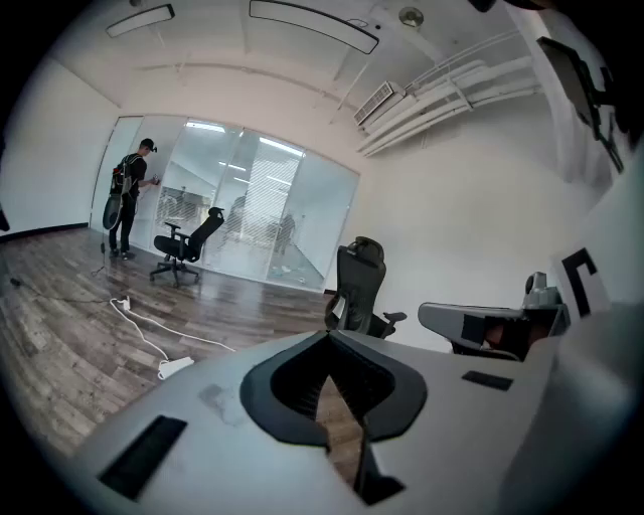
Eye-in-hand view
Input: is the surface at <375, 140> closer than 0.8 metres to the camera
Yes or no?
Output: No
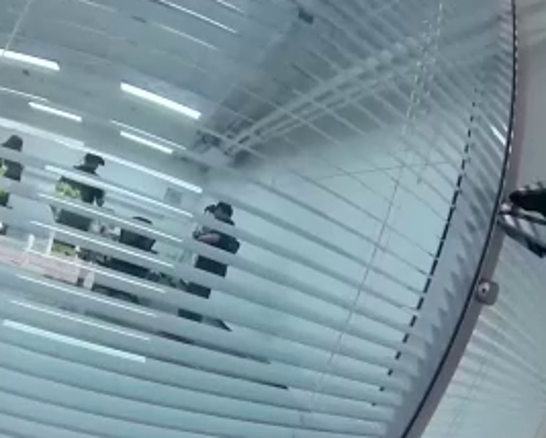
Input: is the surface at <70, 242> closer than 0.08 metres to the camera
Yes or no?
Output: No
